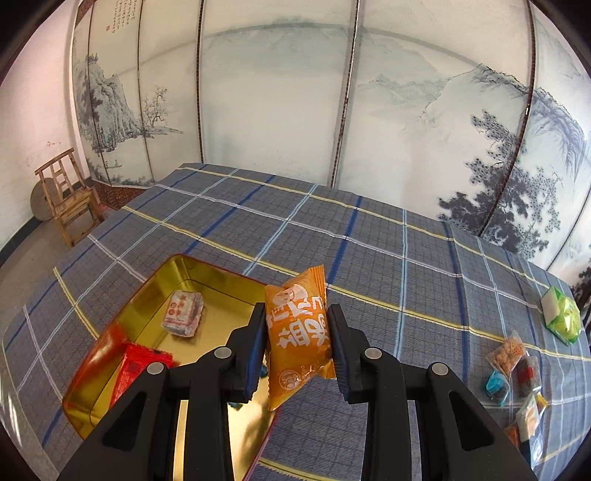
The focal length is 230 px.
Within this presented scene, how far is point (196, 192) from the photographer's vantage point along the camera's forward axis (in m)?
0.453

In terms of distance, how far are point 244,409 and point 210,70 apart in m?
0.840

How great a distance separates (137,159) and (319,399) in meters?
1.364

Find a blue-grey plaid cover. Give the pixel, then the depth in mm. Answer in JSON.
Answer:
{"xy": [369, 241], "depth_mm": 370}

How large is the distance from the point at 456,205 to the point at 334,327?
2.113 feet

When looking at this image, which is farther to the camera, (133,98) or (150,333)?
(133,98)

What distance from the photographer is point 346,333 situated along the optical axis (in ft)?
0.294

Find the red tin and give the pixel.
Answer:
[92,377]

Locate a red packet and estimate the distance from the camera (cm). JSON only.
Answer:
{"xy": [133, 364], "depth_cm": 16.5}

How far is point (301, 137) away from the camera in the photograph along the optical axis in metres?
0.597

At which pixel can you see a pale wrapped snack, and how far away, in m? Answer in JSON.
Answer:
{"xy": [184, 313], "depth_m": 0.211}

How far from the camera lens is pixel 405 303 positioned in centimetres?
27.6

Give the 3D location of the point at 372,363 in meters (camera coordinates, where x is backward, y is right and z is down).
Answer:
(-0.070, 0.027, 0.040)

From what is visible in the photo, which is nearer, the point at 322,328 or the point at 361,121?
the point at 322,328

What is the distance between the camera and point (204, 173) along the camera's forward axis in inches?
20.85

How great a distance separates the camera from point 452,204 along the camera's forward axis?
0.534 m

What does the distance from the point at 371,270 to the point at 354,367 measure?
0.263 m

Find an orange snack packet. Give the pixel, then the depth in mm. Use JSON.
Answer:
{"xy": [297, 335], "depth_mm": 96}

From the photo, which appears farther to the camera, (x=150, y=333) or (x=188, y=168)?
(x=188, y=168)

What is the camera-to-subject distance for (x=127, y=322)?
0.182 metres

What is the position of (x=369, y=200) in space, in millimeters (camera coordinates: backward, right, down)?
(-478, 161, -112)

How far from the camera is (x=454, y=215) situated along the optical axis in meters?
0.550

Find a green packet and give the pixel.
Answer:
[563,316]
